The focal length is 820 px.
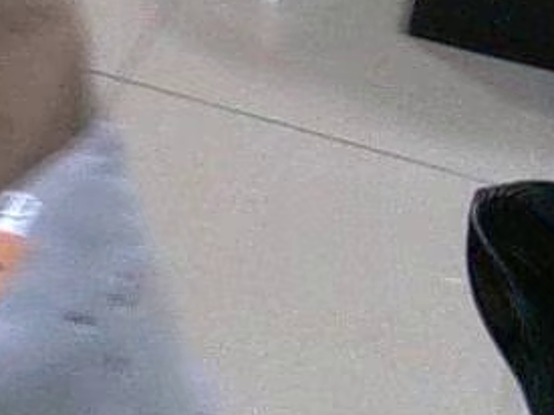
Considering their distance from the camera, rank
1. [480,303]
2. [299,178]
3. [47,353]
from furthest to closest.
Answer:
1. [299,178]
2. [47,353]
3. [480,303]

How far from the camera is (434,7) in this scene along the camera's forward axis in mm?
1112

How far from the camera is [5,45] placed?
608 mm

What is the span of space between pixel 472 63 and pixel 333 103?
204mm

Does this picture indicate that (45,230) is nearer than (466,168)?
Yes

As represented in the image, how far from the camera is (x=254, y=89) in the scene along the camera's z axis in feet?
3.556

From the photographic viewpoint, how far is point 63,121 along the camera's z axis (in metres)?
0.633

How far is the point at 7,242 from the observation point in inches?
19.63

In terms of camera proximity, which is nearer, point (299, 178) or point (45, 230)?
point (45, 230)

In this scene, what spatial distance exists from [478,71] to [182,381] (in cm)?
66.3

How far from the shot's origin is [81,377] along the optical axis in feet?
1.651

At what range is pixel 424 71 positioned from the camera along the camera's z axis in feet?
3.680

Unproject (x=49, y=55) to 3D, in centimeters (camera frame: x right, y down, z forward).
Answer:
(-18.0, -12.0, 62.6)

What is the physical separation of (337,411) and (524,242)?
30.85 inches

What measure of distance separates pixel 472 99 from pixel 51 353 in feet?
2.483

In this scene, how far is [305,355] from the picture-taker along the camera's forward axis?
0.882 m

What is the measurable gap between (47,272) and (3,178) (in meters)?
0.098

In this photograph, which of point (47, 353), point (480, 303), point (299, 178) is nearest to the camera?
point (480, 303)

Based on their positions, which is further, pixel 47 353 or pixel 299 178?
pixel 299 178

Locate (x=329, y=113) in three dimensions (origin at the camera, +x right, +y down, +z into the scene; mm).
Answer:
(64, -121, 1067)

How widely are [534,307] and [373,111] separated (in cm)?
99.2

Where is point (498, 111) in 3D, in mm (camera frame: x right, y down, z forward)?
(275, -123, 1087)

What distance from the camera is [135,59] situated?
3.626 feet
